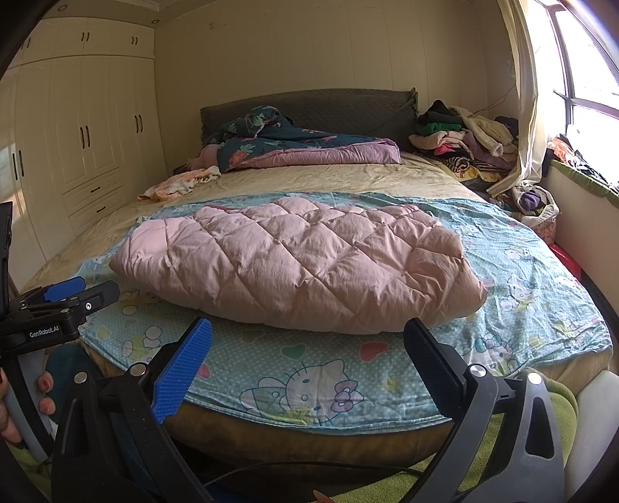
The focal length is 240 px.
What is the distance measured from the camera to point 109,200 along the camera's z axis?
1.70m

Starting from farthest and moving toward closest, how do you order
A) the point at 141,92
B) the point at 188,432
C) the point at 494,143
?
the point at 141,92 > the point at 494,143 > the point at 188,432

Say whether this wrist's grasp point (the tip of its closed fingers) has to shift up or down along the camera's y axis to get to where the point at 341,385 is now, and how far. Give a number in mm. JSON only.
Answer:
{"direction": "down", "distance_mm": 113}

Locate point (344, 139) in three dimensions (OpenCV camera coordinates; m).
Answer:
(0.246, -0.760, 1.439)

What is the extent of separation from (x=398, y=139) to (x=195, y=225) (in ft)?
6.78

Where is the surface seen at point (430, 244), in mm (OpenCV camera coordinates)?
(169, -13, 297)

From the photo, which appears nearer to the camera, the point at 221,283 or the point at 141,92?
the point at 221,283

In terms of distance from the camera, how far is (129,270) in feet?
0.97

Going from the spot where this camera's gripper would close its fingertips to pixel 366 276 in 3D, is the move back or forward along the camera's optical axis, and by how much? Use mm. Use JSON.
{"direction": "forward", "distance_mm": 130}

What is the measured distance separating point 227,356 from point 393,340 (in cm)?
21.4

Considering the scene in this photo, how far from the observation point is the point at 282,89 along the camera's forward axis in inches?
78.75

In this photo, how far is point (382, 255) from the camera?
29.5cm

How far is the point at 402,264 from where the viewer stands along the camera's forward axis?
292mm

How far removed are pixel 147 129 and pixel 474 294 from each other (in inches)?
125.66

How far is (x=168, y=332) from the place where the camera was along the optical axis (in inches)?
12.00

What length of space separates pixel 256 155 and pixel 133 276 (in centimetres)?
130.6

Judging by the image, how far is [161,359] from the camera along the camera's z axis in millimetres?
74

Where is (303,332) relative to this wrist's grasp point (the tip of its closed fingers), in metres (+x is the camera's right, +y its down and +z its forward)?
(-0.006, 0.068, 0.176)

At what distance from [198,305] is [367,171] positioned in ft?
3.56

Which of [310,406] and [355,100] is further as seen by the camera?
[355,100]

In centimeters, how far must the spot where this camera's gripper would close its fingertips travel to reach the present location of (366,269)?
15.5

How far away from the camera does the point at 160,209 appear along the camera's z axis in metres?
0.93

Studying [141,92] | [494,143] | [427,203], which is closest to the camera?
[427,203]

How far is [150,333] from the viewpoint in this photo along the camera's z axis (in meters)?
0.30

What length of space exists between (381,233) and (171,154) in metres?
3.06

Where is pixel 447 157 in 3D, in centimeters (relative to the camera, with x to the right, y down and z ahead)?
(104.7, -72.1, 145.1)

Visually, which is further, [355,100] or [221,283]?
[355,100]
